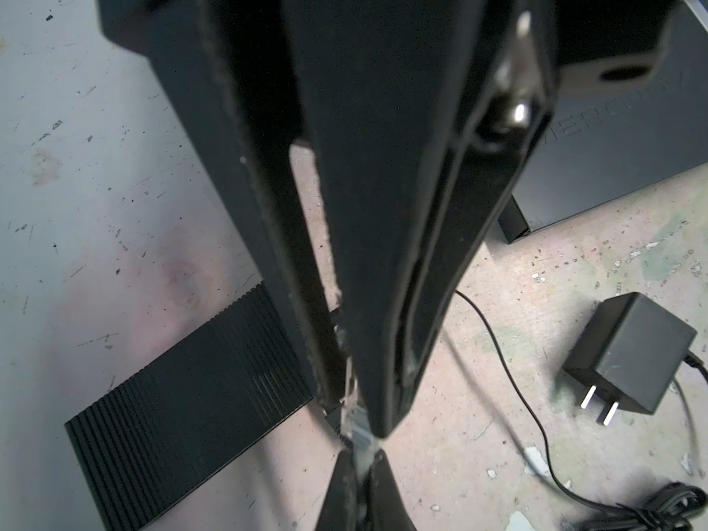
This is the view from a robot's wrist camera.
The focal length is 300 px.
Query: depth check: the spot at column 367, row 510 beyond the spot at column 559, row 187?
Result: No
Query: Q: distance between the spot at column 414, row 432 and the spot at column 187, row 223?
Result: Approximately 0.201m
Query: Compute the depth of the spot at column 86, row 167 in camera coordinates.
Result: Approximately 0.235m
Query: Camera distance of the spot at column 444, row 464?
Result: Approximately 0.163m
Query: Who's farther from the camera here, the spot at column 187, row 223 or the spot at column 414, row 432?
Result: The spot at column 187, row 223
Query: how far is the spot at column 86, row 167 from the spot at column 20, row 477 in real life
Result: Approximately 0.199m
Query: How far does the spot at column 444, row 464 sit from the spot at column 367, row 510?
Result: Approximately 0.113m
